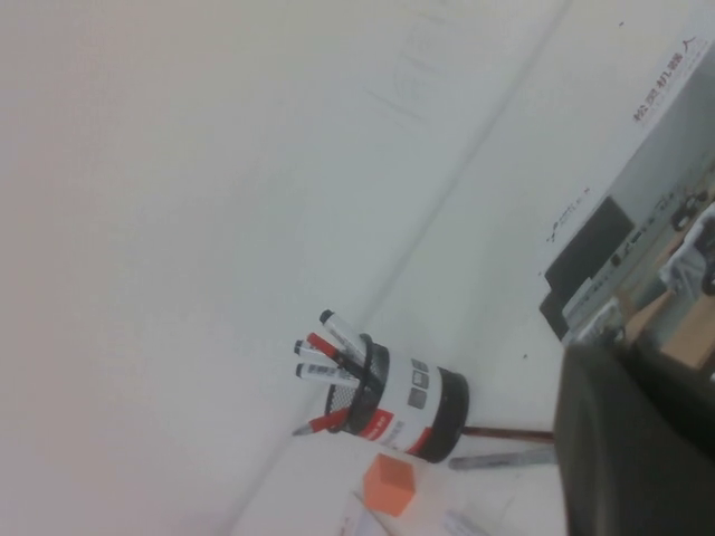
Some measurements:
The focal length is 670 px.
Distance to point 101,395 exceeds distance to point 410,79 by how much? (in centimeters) 21.0 cm
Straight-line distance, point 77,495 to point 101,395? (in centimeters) 21.6 cm
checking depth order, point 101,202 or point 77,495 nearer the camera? point 101,202
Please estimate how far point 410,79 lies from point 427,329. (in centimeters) 29.7 cm
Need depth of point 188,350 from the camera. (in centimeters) 98.2 cm
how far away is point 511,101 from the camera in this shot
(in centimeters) 78.4 cm
